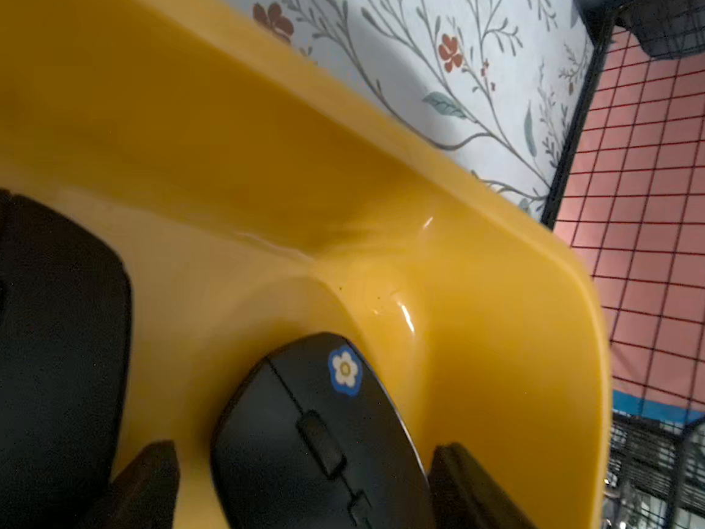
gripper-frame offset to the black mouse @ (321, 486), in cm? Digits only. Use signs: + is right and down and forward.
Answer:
0.2, 1.4, 0.4
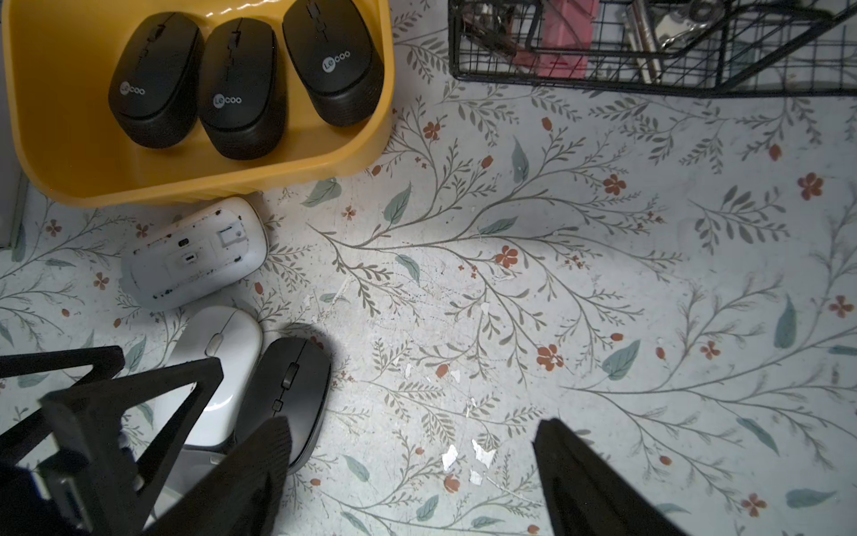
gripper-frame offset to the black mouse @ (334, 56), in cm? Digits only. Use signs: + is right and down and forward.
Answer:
-5.7, -11.4, 18.0
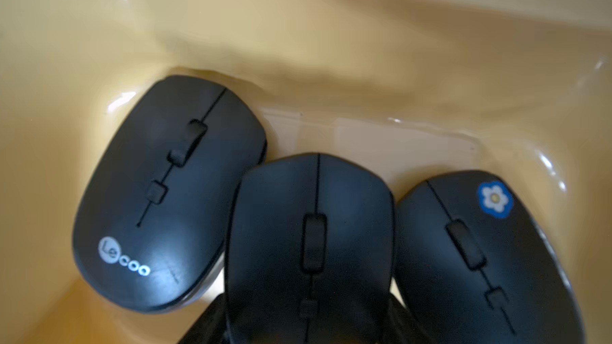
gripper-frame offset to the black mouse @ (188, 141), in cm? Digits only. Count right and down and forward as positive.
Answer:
-4.6, -6.0, 1.9
